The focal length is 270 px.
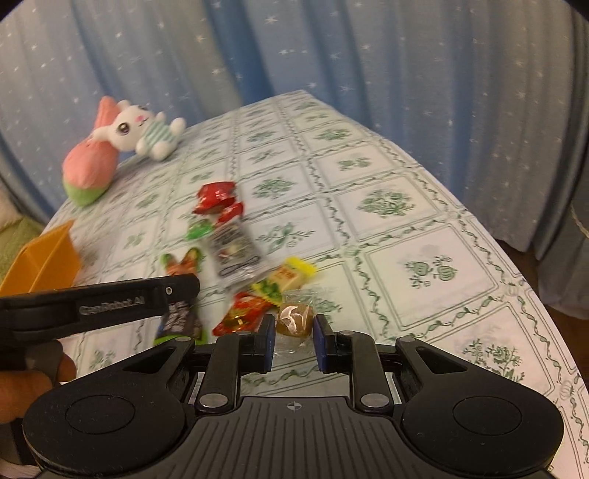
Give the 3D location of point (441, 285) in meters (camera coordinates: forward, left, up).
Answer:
(0.179, -0.107, -0.022)

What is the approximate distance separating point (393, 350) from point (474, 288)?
4.86 inches

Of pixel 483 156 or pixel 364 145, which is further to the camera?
pixel 483 156

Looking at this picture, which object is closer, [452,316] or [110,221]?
[452,316]

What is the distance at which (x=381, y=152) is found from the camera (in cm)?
31.7

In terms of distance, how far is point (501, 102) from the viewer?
0.618m

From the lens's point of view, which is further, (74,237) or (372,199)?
(74,237)

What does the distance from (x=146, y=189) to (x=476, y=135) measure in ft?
3.280

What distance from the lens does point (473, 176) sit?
2.835 ft

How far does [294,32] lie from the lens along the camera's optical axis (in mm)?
543

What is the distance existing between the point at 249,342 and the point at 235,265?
129 millimetres

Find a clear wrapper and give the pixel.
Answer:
(294,320)

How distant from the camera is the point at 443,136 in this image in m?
0.675

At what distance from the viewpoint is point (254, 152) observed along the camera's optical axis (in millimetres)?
398

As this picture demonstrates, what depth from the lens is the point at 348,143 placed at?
1.142ft

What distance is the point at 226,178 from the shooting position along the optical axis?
14.24 inches

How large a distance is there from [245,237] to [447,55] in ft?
2.328

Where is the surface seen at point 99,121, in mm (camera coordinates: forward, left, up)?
(443, 432, 298)
